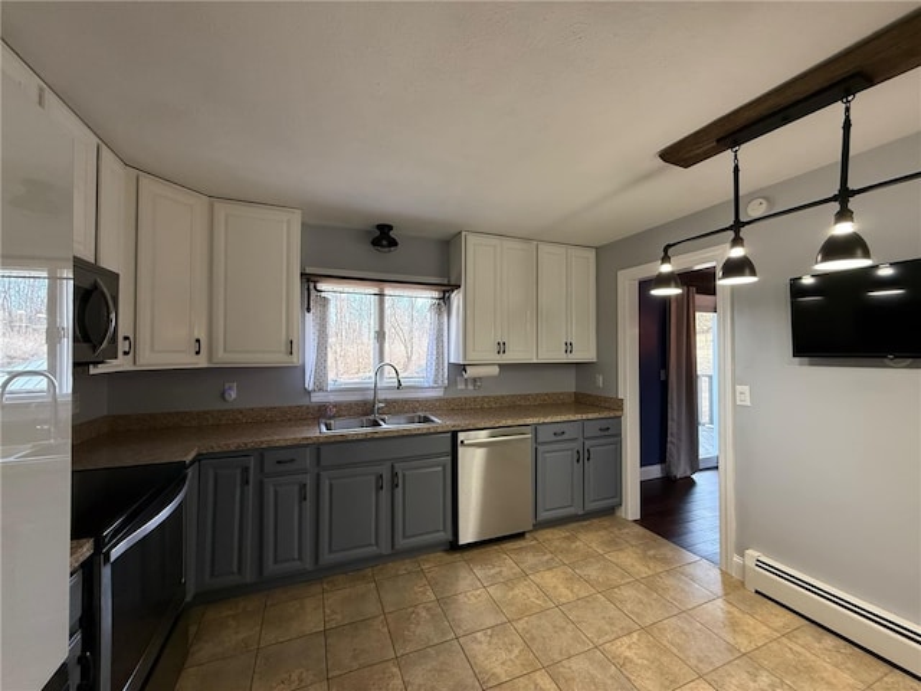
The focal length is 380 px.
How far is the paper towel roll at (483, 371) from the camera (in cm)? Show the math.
Opposite edges: (462, 372), (499, 371)
Physical size ≈ 31.8 cm
Size in pixels = √((499 − 462)² + (372 − 371)²) = 37 px
Distance = focal length × physical size / size in pixels = 380 × 31.8 / 37 = 326.6 cm
